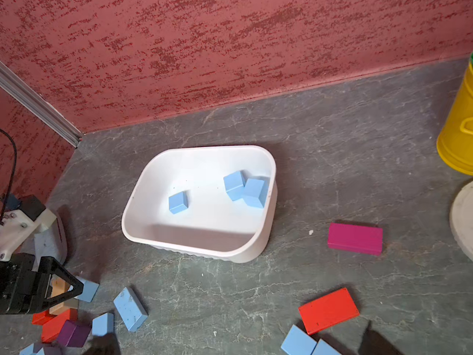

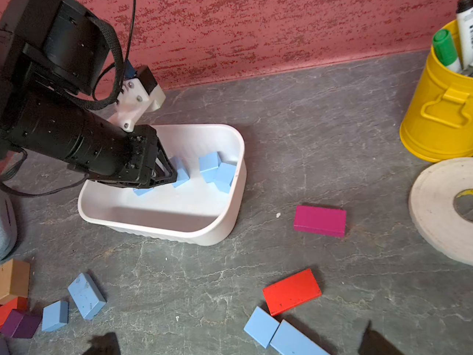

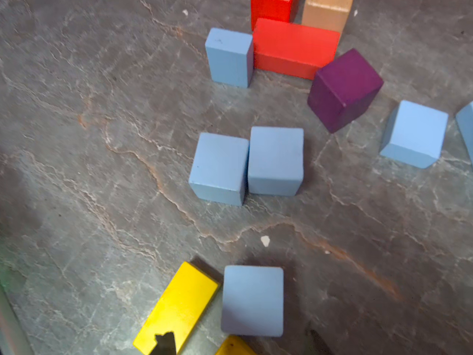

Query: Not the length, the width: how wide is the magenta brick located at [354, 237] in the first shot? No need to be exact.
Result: Best guess: 4 centimetres.
